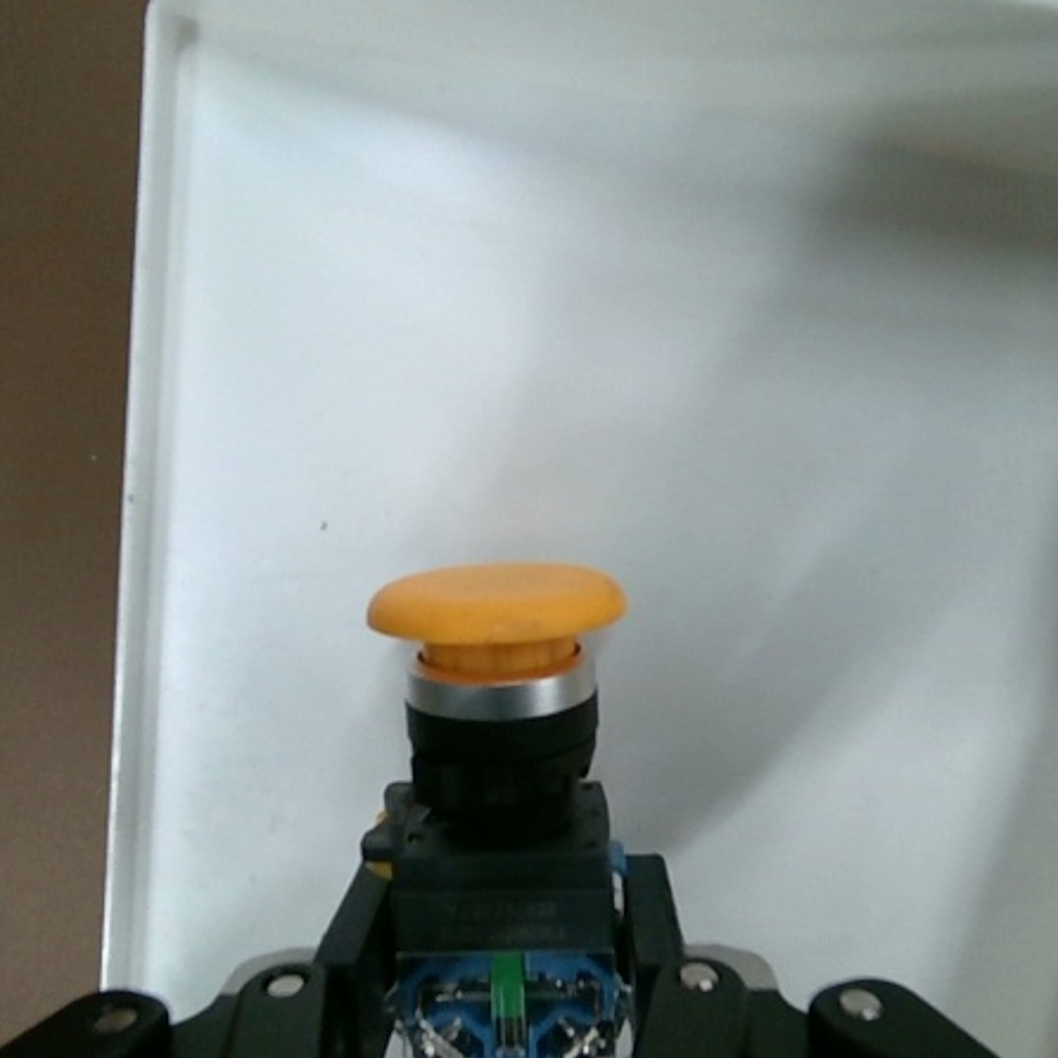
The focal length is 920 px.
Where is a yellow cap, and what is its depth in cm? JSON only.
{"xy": [489, 622], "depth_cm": 13.4}
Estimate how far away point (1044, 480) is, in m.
0.164
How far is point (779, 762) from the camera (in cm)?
17.9
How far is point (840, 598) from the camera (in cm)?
17.0
